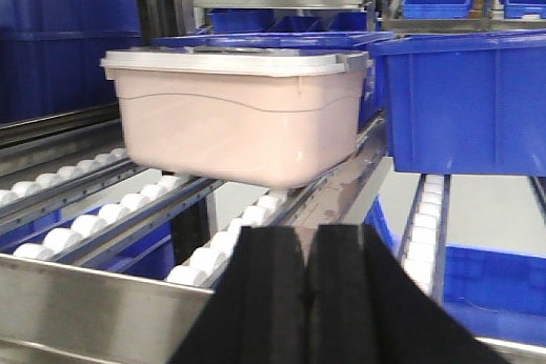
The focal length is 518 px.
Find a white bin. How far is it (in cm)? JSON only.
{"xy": [234, 116], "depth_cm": 58.5}
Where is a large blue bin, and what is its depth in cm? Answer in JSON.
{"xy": [512, 99], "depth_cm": 63.3}
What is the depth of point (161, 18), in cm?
93.0
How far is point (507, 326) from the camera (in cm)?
121.8
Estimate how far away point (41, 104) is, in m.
0.87
